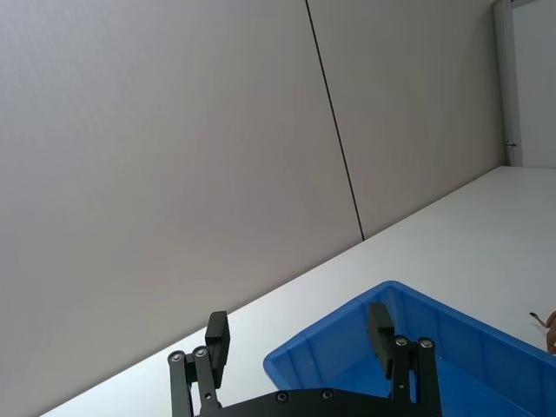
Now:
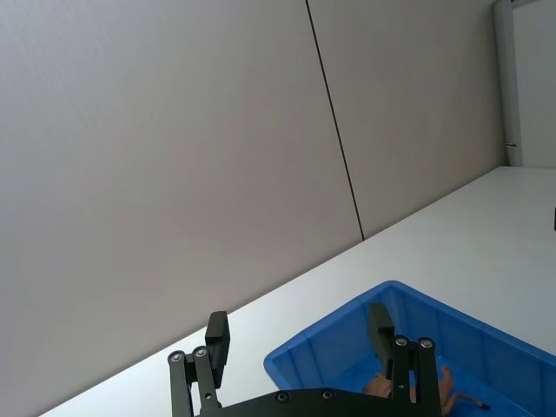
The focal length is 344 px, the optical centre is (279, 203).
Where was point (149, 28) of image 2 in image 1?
[149, 28]
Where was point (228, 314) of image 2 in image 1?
[228, 315]
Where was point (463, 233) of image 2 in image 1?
[463, 233]
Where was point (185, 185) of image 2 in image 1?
[185, 185]
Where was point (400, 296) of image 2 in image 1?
[399, 296]
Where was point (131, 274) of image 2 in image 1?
[131, 274]
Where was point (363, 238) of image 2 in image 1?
[363, 238]
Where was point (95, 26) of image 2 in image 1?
[95, 27]
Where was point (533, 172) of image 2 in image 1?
[534, 172]
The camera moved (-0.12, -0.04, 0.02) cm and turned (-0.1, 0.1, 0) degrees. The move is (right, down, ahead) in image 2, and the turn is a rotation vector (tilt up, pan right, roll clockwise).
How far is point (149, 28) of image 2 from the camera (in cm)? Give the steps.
Same point in image 1: (149, 28)
Lens distortion: small
Without the rotation = (149, 28) rotated by (0.1, -0.1, 0) degrees = (148, 27)
Parallax in x = 148 - 149 = -1 px, too small to triangulate
Depth ≈ 44.4 cm
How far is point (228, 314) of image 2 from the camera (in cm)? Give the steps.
Same point in image 1: (228, 315)
Lens distortion: small
Without the rotation = (228, 315) rotated by (0.1, -0.1, 0) degrees = (227, 314)
Parallax in x = 227 - 228 = -1 px, too small to triangulate
Depth ≈ 55.6 cm
